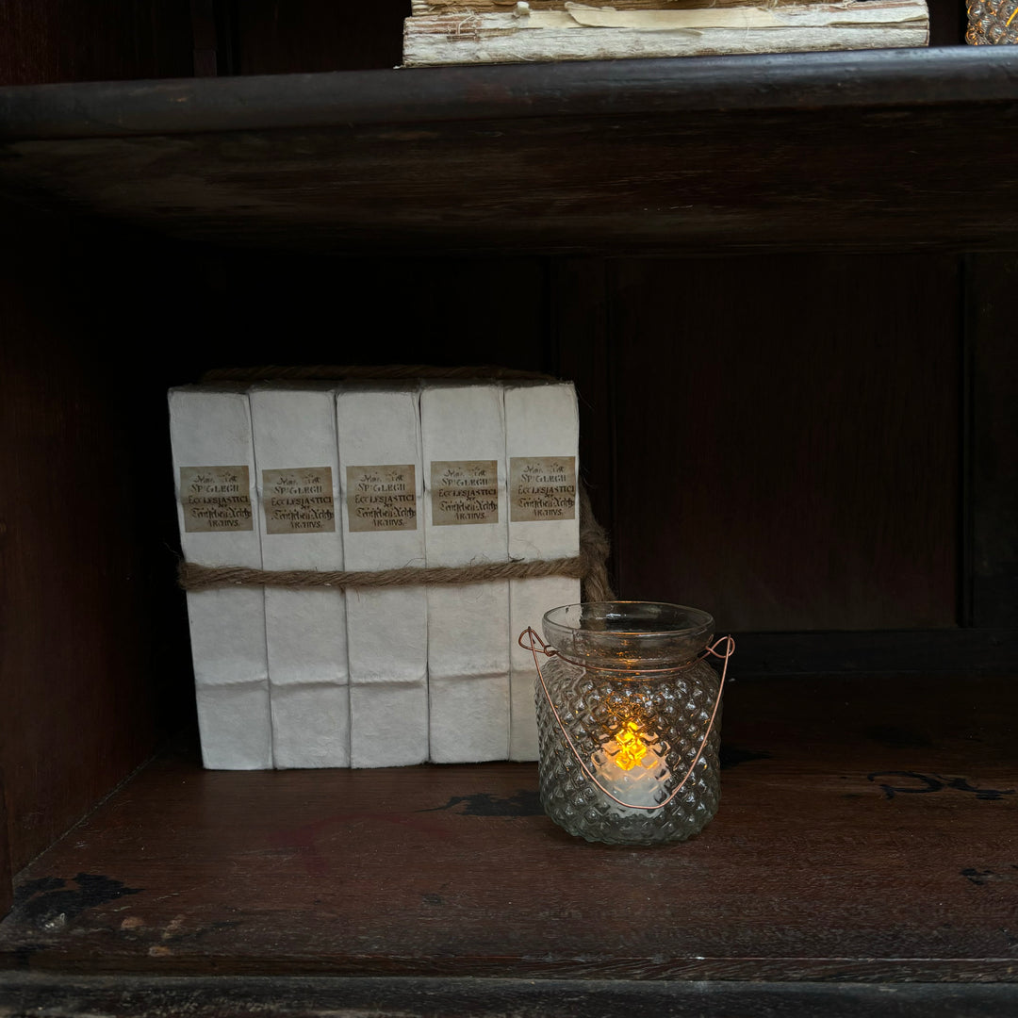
What's the camera depth reading for the book spine at (303, 547) in meters?
Answer:
Approximately 0.767 meters.
What's the range from the camera to the textured glass tea light holder at (629, 719) in meters?
Answer:
Approximately 0.718 meters.
Estimate how far from the lens the stack of white books is. Give it in meters.
Answer:
Approximately 0.766 meters.
Determine whether the point at (49, 135) or the point at (298, 787) is closer to the camera.
Answer:
The point at (49, 135).
